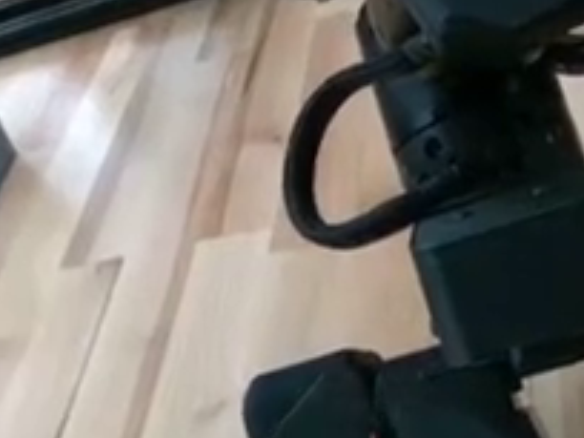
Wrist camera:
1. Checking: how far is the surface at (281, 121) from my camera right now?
53.8 cm.
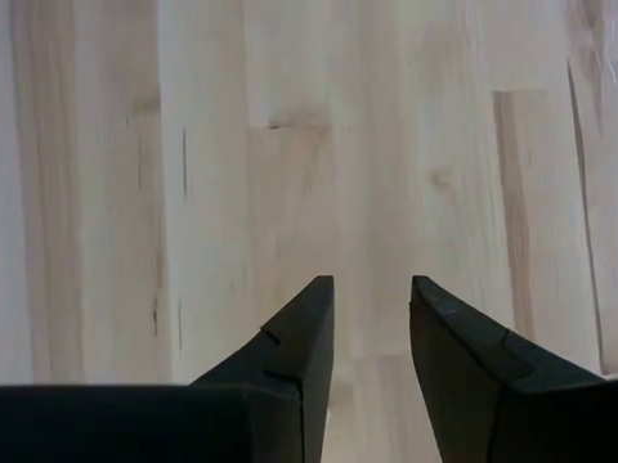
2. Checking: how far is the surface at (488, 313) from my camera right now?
21.2 cm.
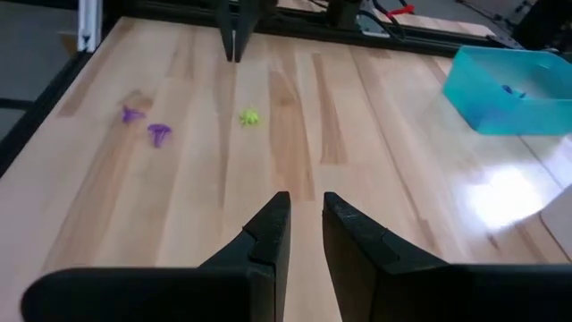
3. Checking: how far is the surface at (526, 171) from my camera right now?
35.8 cm.
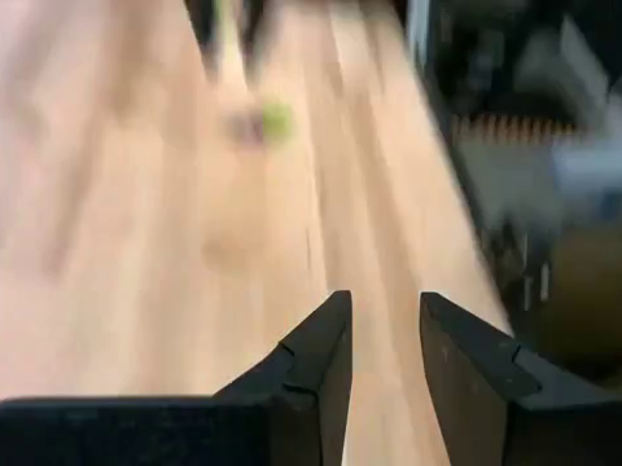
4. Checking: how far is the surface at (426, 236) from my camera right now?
36.1 cm.
